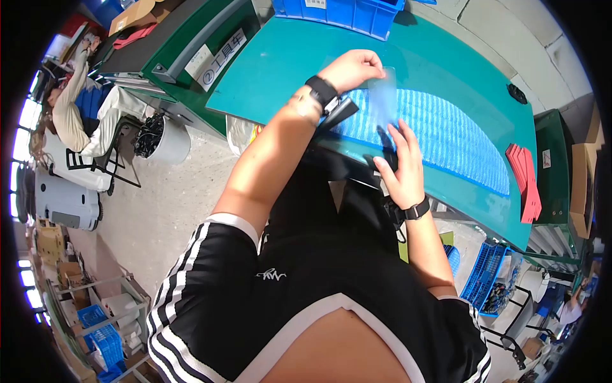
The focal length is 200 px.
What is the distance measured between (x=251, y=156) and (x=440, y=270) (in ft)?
1.307

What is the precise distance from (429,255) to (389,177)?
0.170 metres

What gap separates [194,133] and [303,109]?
1242 millimetres

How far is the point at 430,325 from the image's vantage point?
165 mm

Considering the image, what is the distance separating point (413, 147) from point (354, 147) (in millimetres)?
111

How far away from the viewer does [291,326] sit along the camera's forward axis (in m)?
0.163

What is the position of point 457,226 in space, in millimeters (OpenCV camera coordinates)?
(978, 221, 1026)

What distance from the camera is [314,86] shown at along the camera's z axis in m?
0.257

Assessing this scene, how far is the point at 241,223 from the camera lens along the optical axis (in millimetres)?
233

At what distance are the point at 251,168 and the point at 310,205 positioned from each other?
32.1 cm

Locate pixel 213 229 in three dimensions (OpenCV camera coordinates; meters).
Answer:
(-0.118, 0.044, 0.213)

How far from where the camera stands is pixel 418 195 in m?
0.302

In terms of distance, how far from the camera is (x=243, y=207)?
0.273m

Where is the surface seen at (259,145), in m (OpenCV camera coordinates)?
(-0.076, -0.071, 0.276)

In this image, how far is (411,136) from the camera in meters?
0.283

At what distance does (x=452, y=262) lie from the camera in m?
0.782

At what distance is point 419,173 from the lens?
0.295 metres
